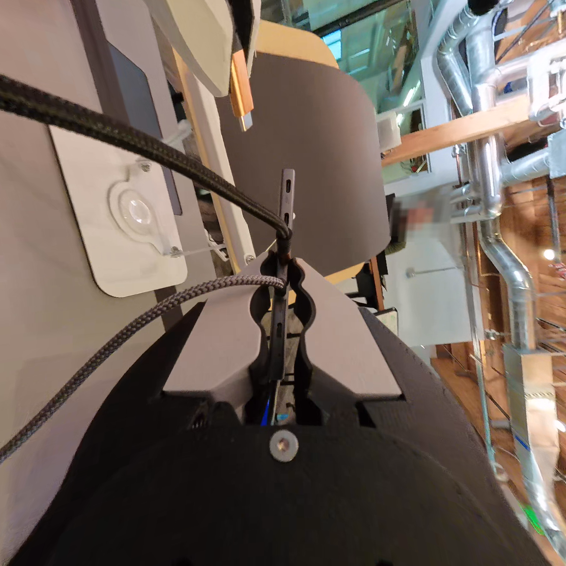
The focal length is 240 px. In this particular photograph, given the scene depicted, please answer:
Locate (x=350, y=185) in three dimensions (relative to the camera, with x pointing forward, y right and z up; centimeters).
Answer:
(38.2, 10.9, 15.6)

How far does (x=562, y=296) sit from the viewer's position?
2.92 meters

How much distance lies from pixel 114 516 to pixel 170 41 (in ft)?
0.42

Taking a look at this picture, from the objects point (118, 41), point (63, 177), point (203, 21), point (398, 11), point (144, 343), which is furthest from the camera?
point (398, 11)

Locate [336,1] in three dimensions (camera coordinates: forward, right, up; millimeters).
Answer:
(4428, 992, 5241)

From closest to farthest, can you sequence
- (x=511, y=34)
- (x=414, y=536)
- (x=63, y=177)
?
(x=414, y=536) → (x=63, y=177) → (x=511, y=34)

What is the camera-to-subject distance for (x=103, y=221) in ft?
0.97

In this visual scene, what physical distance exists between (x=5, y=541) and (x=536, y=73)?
3151 mm

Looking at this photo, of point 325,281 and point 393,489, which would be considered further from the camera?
point 325,281

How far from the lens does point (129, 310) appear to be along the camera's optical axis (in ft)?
1.02

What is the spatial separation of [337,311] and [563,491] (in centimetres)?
564.1

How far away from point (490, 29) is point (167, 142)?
3835 mm

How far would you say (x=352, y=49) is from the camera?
14.304 ft

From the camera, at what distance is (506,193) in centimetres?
300.3

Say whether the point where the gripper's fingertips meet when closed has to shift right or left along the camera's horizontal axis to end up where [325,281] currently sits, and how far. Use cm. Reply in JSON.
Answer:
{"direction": "right", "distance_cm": 1.9}

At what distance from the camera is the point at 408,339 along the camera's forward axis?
14.498ft

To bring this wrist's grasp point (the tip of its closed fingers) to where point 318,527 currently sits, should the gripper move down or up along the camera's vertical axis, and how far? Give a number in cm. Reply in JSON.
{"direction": "down", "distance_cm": 5.6}

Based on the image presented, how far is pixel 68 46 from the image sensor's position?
298mm

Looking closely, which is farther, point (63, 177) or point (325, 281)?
point (63, 177)

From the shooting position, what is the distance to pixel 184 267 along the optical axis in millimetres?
431

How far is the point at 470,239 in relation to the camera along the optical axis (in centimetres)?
372.7

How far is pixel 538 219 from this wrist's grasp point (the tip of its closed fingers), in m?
4.46

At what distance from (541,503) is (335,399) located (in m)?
4.76

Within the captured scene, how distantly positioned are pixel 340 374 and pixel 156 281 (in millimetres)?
360

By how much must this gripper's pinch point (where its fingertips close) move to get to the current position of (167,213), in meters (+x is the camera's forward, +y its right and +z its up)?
(0.257, -0.200, 0.104)

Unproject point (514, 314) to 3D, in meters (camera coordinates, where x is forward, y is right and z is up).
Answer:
(2.602, 2.537, -0.350)

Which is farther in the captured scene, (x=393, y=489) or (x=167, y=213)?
(x=167, y=213)
